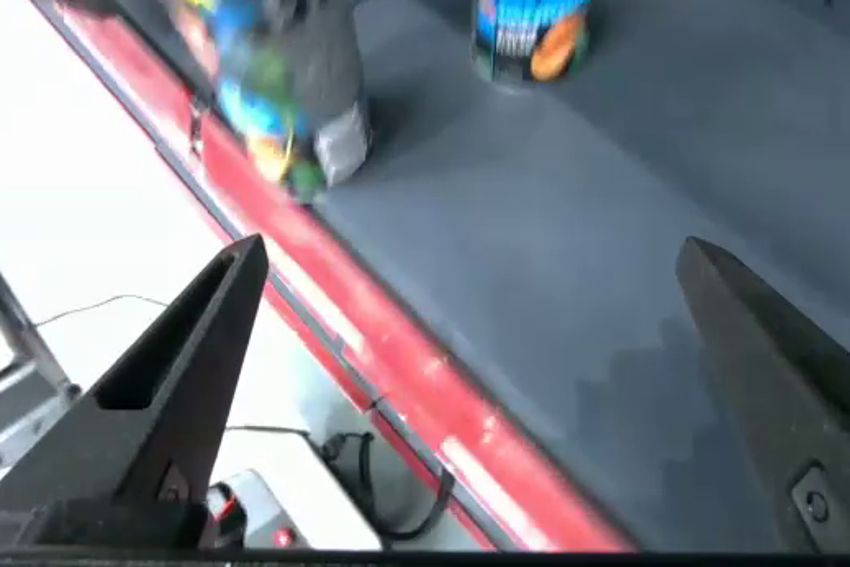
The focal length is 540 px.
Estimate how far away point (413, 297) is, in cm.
25.0
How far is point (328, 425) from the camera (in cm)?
110.1
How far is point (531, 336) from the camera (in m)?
0.240
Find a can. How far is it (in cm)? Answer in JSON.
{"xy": [531, 9], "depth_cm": 25.3}
